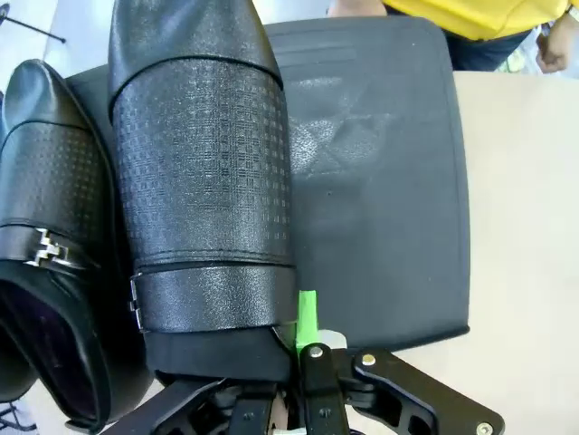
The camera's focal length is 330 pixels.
Query: Depth to the black embossed leather loafer at [204, 190], please. (in cm)
Result: About 10.1 centimeters from the camera.
Query: What's the camera depth reading for pixel [486, 178] in cm?
Result: 30.6 centimeters, roughly.
Query: what is distance of the buckled loafer at [45, 227] to the camera
(in cm)
Result: It's 15.4 centimeters away.
Query: How far does pixel [38, 61] lie from the point of view of this shot in cm?
Result: 17.7 centimeters or so.
Query: What is the depth value of pixel [497, 333] in cm?
Result: Pixel [497, 333] sits about 29.4 centimeters away.
Query: Is pixel [460, 90] farther from the camera than pixel [122, 90], or is it the other way around?
Result: pixel [460, 90]
